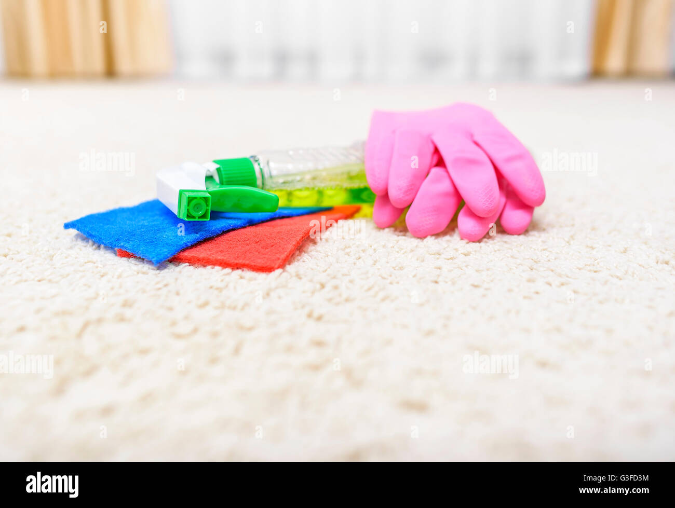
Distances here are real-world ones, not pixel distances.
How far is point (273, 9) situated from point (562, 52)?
1.45 meters

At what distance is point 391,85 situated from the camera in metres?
2.53

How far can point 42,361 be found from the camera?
1.24 ft

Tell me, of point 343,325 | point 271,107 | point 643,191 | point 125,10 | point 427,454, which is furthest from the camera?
point 125,10

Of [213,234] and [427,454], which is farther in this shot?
[213,234]

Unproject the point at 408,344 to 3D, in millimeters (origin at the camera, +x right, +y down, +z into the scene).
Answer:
(54, 68, 402)

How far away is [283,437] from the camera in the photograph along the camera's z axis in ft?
1.06

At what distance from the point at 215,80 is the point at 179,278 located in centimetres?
239

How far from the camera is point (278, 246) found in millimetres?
527

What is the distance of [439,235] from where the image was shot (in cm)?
62

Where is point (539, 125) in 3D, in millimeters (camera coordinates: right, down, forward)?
(551, -350, 1450)

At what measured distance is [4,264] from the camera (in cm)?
53

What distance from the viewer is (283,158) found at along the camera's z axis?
2.27 feet

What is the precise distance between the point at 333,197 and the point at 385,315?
28cm

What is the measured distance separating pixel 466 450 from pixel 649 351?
0.17 m

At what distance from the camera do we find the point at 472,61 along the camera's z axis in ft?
8.82

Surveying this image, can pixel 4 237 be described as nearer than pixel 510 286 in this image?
No

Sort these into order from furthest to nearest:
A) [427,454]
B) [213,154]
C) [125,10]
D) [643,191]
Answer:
[125,10] → [213,154] → [643,191] → [427,454]

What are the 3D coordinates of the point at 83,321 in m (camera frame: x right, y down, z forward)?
(-0.20, 0.05, 0.42)

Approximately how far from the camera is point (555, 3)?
101 inches

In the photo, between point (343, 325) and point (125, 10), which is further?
point (125, 10)

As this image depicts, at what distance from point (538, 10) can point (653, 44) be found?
59cm

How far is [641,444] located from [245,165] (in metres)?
0.48
